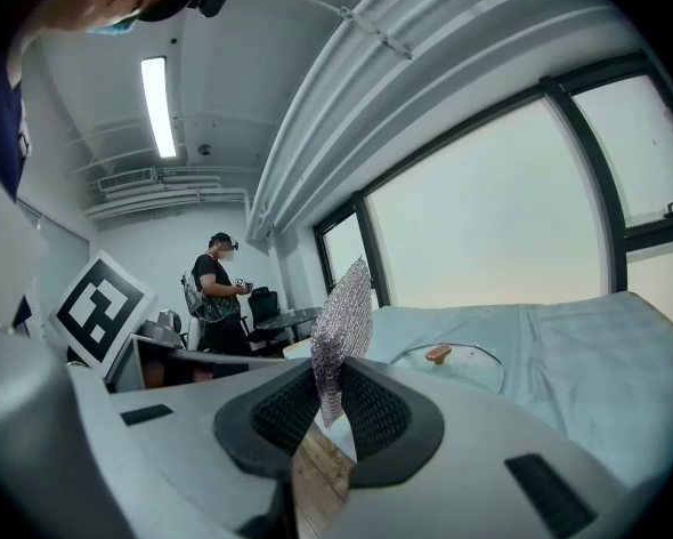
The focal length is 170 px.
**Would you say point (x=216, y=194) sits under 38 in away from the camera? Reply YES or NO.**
NO

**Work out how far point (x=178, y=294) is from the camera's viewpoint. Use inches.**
83.2 in

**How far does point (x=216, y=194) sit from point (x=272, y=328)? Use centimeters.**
243.2 cm

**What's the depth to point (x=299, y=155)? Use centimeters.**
121.2 cm

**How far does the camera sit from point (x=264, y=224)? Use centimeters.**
242.1 cm

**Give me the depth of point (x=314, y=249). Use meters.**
2.393 m

